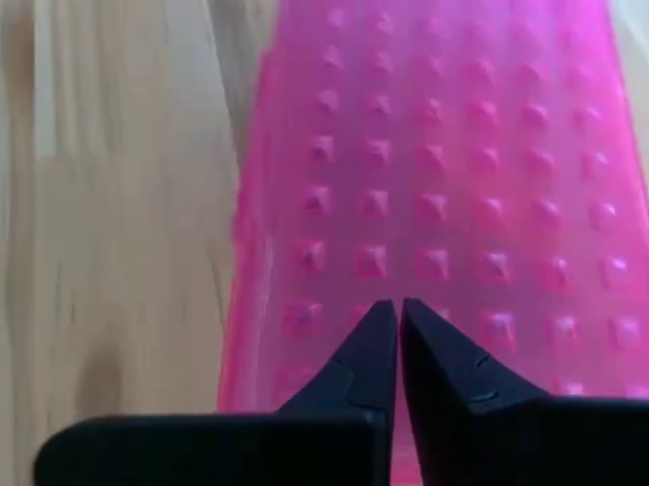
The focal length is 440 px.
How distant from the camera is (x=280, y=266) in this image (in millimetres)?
139

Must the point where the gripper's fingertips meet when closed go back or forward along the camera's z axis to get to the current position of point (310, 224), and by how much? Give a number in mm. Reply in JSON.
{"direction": "forward", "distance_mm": 35}

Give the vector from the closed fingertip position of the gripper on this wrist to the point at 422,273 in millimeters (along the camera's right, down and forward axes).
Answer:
(14, -9, 31)

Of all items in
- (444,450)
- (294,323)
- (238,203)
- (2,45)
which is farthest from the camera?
(2,45)

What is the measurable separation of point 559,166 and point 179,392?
0.530 feet

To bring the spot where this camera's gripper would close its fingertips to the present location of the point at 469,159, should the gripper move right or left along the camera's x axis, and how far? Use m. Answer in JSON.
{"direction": "right", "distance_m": 0.034}

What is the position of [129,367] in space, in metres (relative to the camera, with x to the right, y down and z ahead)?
(-0.070, 0.045, 0.162)

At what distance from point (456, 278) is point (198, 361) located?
97 millimetres

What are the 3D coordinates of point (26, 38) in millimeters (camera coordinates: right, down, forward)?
(-139, -96, 213)

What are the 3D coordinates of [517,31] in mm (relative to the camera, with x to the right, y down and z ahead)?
(80, -88, 177)

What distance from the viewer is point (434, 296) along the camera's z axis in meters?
0.137

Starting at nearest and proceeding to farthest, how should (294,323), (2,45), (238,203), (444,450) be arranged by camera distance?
(444,450) → (294,323) → (238,203) → (2,45)

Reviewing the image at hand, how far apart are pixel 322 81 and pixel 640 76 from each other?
0.550ft

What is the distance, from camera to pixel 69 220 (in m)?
0.182

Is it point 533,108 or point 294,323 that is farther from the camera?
point 533,108

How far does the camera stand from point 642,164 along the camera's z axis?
0.192 metres

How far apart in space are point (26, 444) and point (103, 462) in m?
0.152

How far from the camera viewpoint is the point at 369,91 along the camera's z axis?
162 mm

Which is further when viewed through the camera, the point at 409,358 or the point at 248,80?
the point at 248,80

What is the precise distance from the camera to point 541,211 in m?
0.150

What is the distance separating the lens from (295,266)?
13.9cm

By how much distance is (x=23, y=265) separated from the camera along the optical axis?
175 millimetres

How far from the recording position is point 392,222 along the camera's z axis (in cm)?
14.4

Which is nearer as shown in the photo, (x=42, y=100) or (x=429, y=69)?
(x=429, y=69)

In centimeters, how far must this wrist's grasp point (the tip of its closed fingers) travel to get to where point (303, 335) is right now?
3.5

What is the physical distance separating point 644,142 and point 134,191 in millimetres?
231

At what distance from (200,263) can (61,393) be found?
0.214 ft
